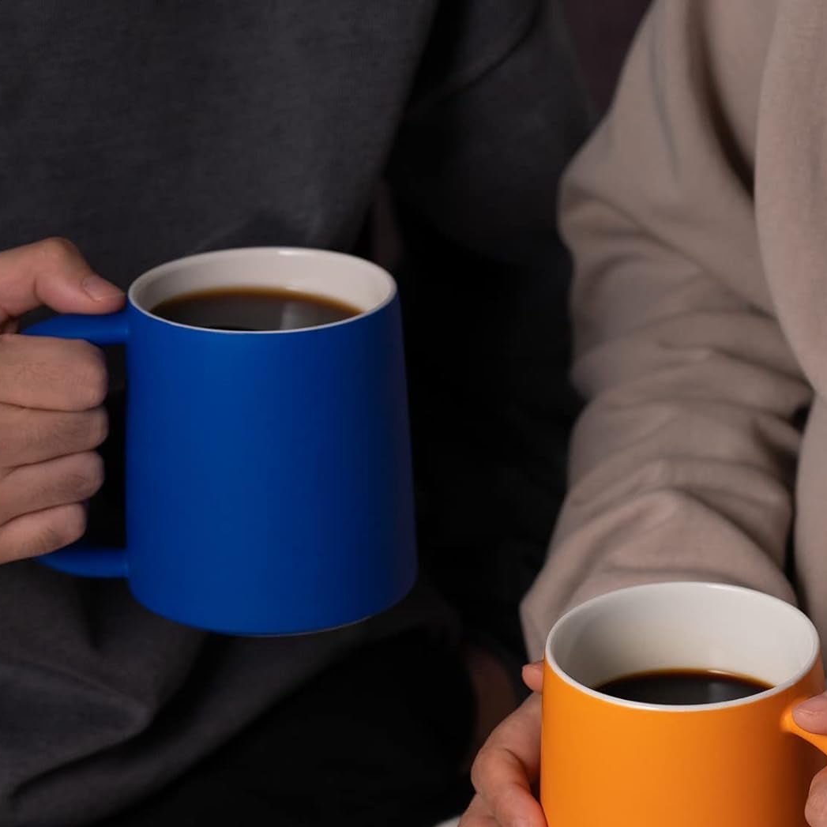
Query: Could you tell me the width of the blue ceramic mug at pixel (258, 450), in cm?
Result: 8.6 centimetres
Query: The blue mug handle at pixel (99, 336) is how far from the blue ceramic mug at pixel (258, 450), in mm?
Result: 66 millimetres
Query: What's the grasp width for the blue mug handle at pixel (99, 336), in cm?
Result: 3.0 centimetres
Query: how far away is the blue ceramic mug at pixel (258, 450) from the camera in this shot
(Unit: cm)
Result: 76.4 centimetres
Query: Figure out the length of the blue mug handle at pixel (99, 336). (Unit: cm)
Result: 8.0 centimetres
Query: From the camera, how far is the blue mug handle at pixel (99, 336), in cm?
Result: 78.6 centimetres
